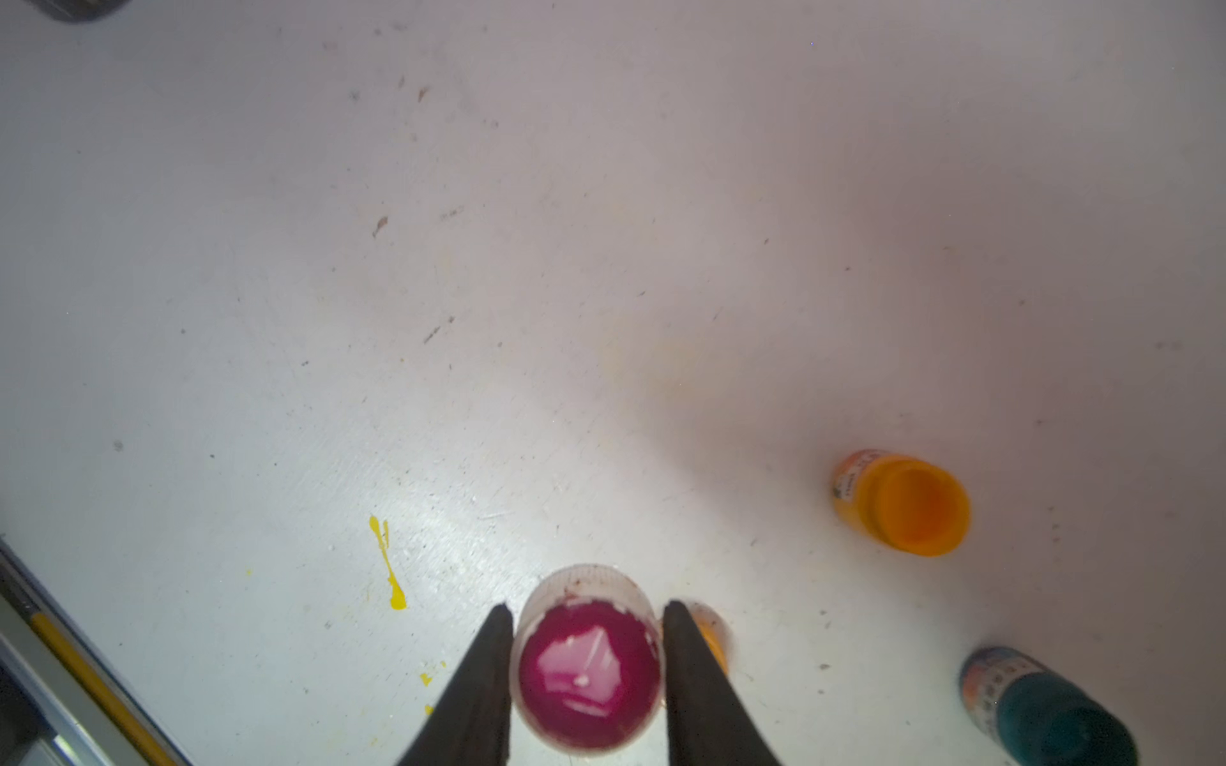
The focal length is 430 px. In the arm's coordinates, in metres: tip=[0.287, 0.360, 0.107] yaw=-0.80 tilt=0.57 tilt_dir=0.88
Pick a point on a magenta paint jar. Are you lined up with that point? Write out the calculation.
Magenta paint jar: at (585, 650)
Where the gripper would land: (595, 626)
Offset right in the picture ≈ -0.001 m
Offset up in the picture ≈ 0.002 m
Picture right, in the arm's axes = (cos(yaw), sin(yaw)) = (cos(-0.80), sin(-0.80)) = (0.697, -0.717)
Picture up, in the arm's axes = (-sin(yaw), cos(yaw)) = (0.717, 0.697)
Move = offset right * picture right + offset up * picture up = -0.001 * (0.697, -0.717) + 0.002 * (0.717, 0.697) = (0.001, 0.002) m
Goal = tip + move = (0.287, 0.360) + (0.001, 0.002) = (0.288, 0.362) m
Distance to move = sqrt(0.001^2 + 0.002^2) = 0.002 m
Lined up (within 0.02 m)? 0.002 < 0.02, so yes
